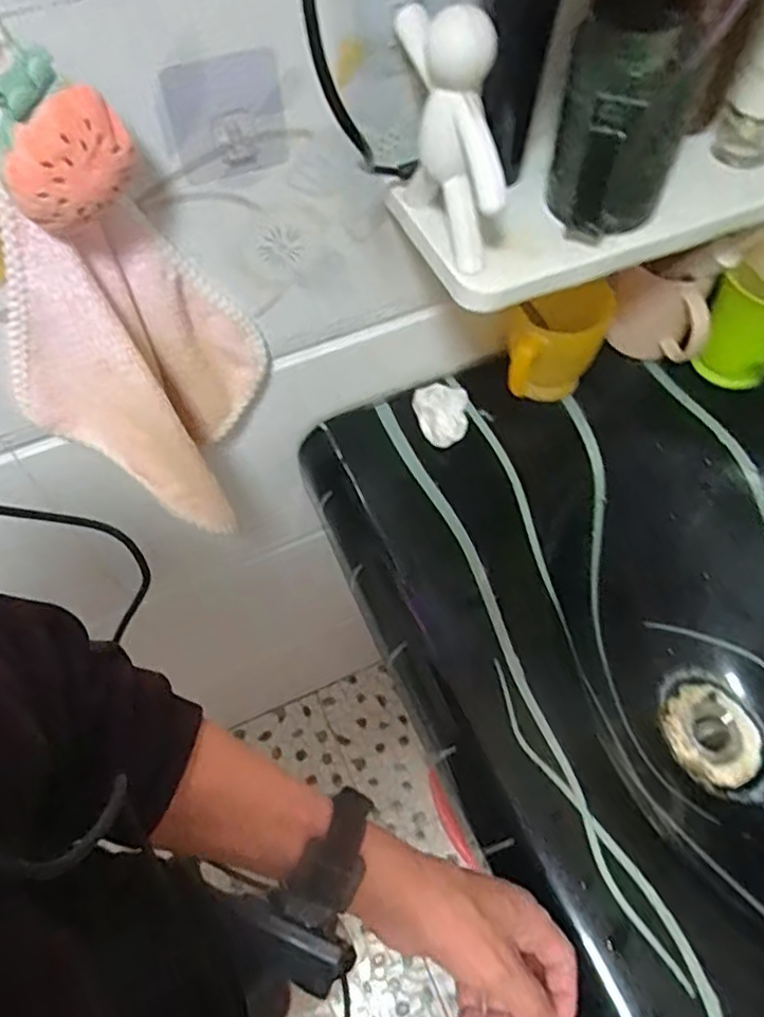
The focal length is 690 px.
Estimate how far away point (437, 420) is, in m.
0.633
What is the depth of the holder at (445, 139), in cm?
38.7
